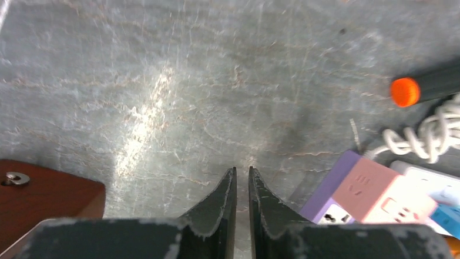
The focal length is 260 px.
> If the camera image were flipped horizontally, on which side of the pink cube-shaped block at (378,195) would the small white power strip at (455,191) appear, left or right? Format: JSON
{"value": "left"}
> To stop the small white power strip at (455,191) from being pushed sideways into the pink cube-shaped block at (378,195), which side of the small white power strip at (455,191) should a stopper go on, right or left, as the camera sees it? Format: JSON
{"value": "left"}
